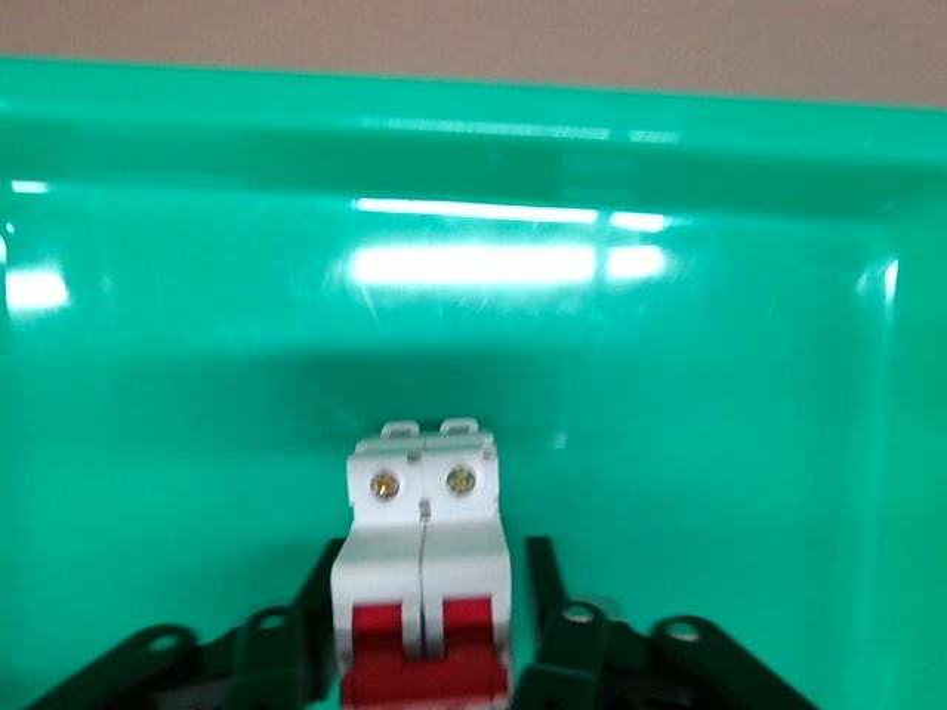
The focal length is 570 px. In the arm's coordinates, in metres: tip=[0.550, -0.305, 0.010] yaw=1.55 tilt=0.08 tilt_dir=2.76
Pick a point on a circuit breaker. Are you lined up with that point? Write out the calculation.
Circuit breaker: at (425, 571)
Where the gripper would land: (439, 565)
Gap right in the image ≈ 0.000 m
Gap up in the image ≈ 0.019 m
Image right, in the arm's axes = (cos(yaw), sin(yaw)) = (cos(1.55), sin(1.55)) = (0.021, 1.000)
Image up, in the arm's axes = (-sin(yaw), cos(yaw)) = (-1.000, 0.021)
Move = gap right * image right + gap up * image up = 0.000 * (0.021, 1.000) + 0.019 * (-1.000, 0.021) = (-0.019, 0.000) m
Target = tip + move = (0.550, -0.305) + (-0.019, 0.000) = (0.531, -0.305) m
Length of the move = sqrt((-0.019)^2 + 0.000^2) = 0.019 m
Lined up (within 0.02 m)? 0.019 < 0.02, so yes
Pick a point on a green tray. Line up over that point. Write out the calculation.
Green tray: at (474, 163)
Where the gripper would land: (439, 565)
Gap right in the image ≈ 0.013 m
Gap up in the image ≈ 0.114 m
Image right, in the arm's axes = (cos(yaw), sin(yaw)) = (cos(1.55), sin(1.55)) = (0.021, 1.000)
Image up, in the arm's axes = (-sin(yaw), cos(yaw)) = (-1.000, 0.021)
Move = gap right * image right + gap up * image up = 0.013 * (0.021, 1.000) + 0.114 * (-1.000, 0.021) = (-0.114, 0.015) m
Target = tip + move = (0.550, -0.305) + (-0.114, 0.015) = (0.436, -0.290) m
Length of the move = sqrt((-0.114)^2 + 0.015^2) = 0.115 m
Lined up before moving (within 0.02 m)? 0.115 >= 0.02, so no
